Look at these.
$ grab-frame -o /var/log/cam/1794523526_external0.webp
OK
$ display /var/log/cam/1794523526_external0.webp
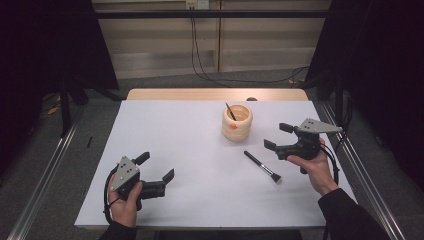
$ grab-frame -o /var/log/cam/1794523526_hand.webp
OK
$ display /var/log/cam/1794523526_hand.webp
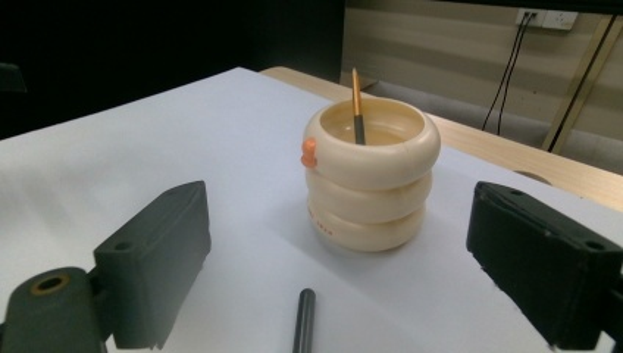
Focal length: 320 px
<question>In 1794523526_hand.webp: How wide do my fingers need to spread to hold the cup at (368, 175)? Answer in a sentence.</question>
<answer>I'd put it at 0.092 m.</answer>
